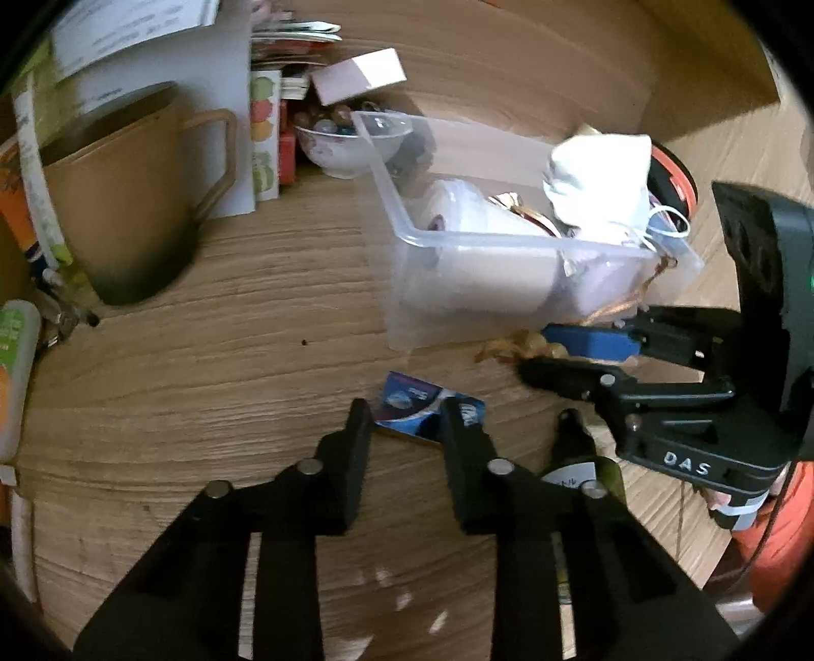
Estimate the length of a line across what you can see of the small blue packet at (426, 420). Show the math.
Physical size ≈ 2.4 cm
Edges: (420, 439), (438, 386)
Size in pixels = √((438 − 420)² + (439 − 386)²) = 56 px
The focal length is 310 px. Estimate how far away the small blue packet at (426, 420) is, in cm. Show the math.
Depth = focal length × physical size ÷ size in pixels = 310 × 2.4 ÷ 56 = 13.3 cm
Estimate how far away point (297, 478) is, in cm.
7.0
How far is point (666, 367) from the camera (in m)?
0.192
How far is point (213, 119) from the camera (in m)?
0.120
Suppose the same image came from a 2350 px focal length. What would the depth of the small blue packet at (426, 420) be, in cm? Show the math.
Depth = focal length × physical size ÷ size in pixels = 2350 × 2.4 ÷ 56 = 100.7 cm
